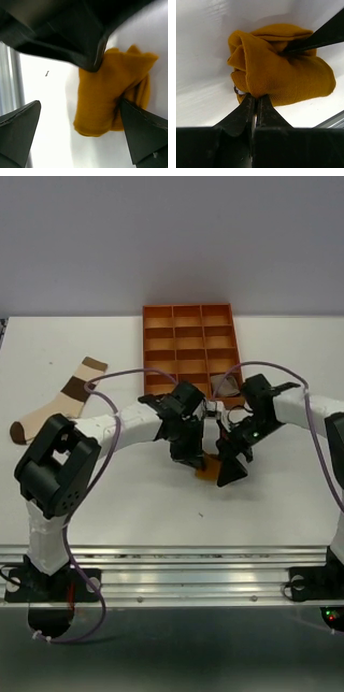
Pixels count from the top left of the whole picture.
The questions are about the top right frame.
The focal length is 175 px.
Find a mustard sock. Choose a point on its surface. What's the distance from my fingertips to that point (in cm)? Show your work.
Where the fingertips would meet: pixel (258, 94), depth ≈ 14.9 cm
Mustard sock: pixel (285, 73), depth ≈ 12.7 cm
Forward = object depth - fingertip depth = 12.7 - 14.9 = -2.2 cm
Right of the fingertips ≈ 2.1 cm
Down from the fingertips ≈ -1.8 cm
Distance = sqrt(forward^2 + right^2 + down^2) = sqrt((-2.2)^2 + 2.1^2 + (-1.8)^2) = 3.5 cm
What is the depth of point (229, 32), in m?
0.134
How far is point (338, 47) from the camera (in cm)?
20.7
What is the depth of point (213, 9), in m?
0.118
